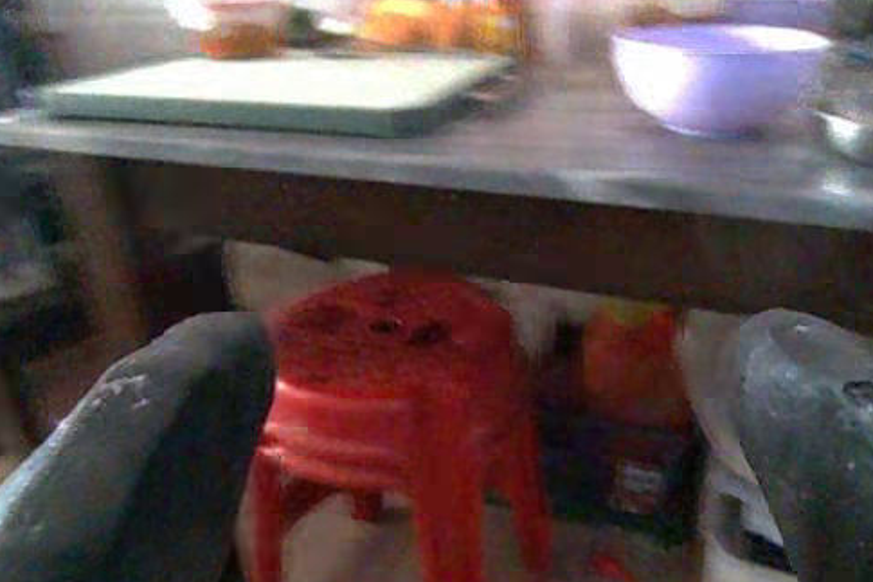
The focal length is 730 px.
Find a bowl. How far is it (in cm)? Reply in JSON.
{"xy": [710, 78], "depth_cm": 47.6}
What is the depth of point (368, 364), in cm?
69.8
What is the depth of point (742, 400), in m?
0.094
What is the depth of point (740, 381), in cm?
9.4
